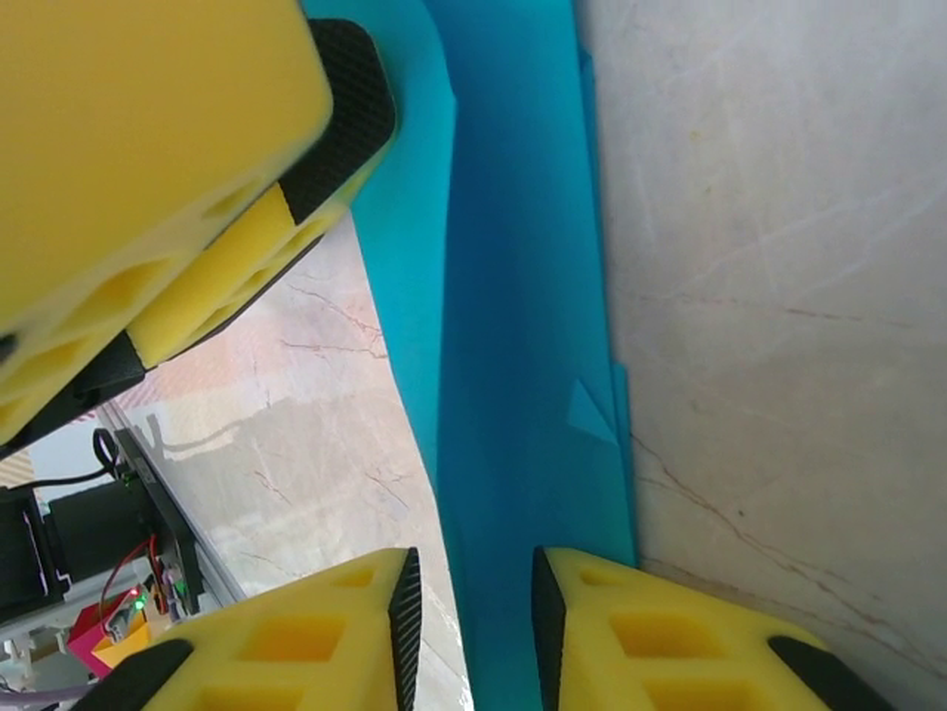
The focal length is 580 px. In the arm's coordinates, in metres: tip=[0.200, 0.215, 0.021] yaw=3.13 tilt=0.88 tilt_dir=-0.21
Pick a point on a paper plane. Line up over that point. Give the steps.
Paper plane: pixel (511, 296)
Spot straight below the gripper: (496, 565)
Offset right in the image ≈ -0.001 m
Offset up in the image ≈ 0.044 m
Image right, in the arm's axes = (cos(yaw), sin(yaw)) = (cos(3.13), sin(3.13)) = (-1.000, 0.012)
Image up, in the arm's axes = (-sin(yaw), cos(yaw)) = (-0.012, -1.000)
Move = offset right × image right + offset up × image up = -0.001 × (-1.000, 0.012) + 0.044 × (-0.012, -1.000) = (0.000, -0.044) m
Goal = tip + move = (0.200, 0.215) + (0.000, -0.044) = (0.200, 0.171) m
Length of the move = √(0.000² + (-0.044)²) = 0.044 m
Lined up before moving (within 0.02 m)? 0.044 ≥ 0.02, so no
